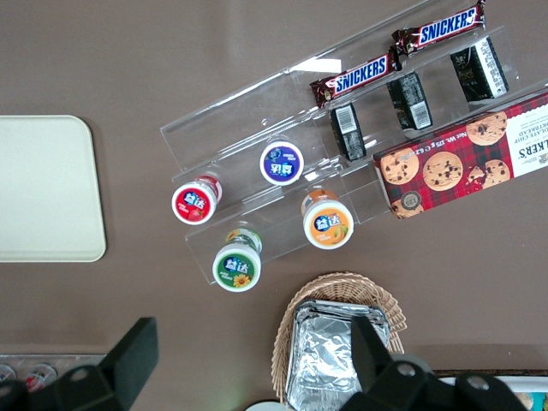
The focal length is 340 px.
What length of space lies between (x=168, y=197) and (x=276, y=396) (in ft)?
1.45

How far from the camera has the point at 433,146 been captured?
39.8cm

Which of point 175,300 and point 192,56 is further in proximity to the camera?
point 175,300

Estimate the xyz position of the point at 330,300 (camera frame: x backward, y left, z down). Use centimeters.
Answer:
(-61.6, -9.2, 17.6)

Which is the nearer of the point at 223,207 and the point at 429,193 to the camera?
the point at 429,193

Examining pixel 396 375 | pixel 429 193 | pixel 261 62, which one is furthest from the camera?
pixel 261 62

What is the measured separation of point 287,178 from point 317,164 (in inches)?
7.14

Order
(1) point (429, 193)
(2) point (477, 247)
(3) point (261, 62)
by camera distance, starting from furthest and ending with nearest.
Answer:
1. (2) point (477, 247)
2. (3) point (261, 62)
3. (1) point (429, 193)

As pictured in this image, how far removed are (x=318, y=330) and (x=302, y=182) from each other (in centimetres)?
24.3

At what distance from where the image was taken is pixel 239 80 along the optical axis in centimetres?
54.9

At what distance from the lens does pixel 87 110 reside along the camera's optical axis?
56.4 cm

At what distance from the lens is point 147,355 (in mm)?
131

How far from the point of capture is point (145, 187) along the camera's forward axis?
588mm

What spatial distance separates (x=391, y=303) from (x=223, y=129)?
0.41 m

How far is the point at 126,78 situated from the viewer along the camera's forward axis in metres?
0.55

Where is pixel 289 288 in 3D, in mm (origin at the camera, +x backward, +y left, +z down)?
(-625, -19, 157)

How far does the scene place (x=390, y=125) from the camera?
55.7 cm

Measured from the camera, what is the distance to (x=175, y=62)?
547mm

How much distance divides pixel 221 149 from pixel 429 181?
32.4cm

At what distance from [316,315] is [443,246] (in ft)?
0.86

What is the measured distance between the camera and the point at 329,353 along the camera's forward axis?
1.830ft

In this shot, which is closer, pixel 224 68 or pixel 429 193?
pixel 429 193

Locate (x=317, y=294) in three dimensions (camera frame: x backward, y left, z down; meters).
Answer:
(-0.606, -0.068, 0.163)
